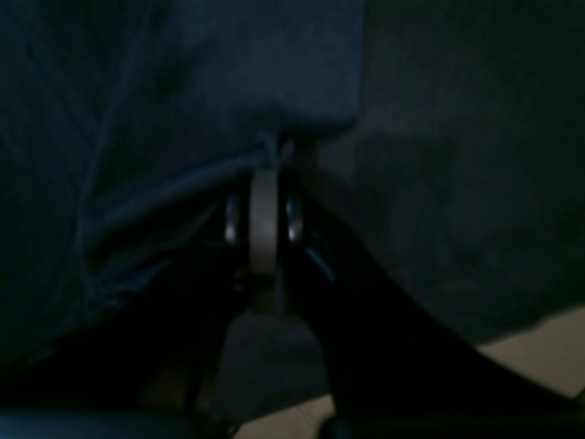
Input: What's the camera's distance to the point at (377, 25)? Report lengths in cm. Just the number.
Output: 13.6
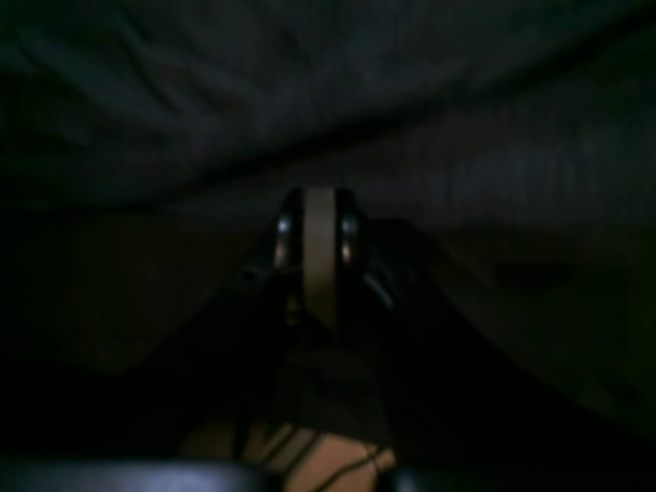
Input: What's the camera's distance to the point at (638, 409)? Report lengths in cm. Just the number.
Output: 14.3
